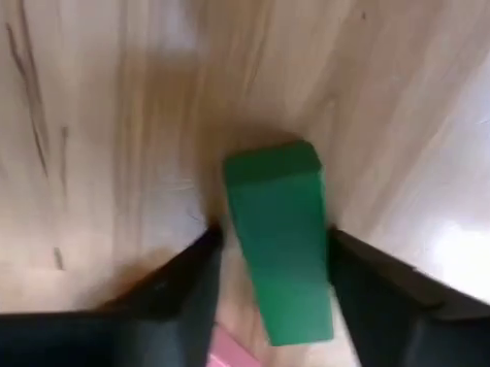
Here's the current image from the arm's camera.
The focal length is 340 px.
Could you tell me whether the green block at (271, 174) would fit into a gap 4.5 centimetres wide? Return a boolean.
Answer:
True
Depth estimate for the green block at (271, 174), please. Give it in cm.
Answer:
7.8 centimetres.
